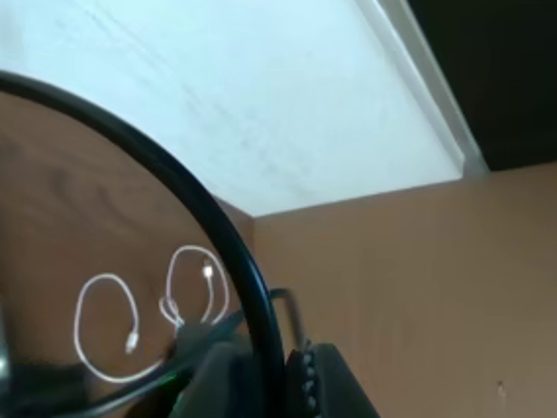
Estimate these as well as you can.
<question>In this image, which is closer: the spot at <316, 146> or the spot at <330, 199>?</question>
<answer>The spot at <316, 146>.</answer>
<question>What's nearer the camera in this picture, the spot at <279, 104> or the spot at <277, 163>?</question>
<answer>The spot at <279, 104>.</answer>
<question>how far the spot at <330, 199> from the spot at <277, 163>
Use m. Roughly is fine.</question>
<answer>0.18 meters.</answer>
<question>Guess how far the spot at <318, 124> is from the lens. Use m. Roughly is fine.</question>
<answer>0.77 meters.</answer>
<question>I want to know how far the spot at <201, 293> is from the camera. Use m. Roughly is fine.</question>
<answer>0.91 meters.</answer>
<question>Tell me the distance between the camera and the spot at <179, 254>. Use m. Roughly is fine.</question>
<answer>0.87 meters.</answer>
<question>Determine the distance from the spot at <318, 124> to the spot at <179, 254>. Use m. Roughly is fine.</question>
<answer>0.27 meters.</answer>
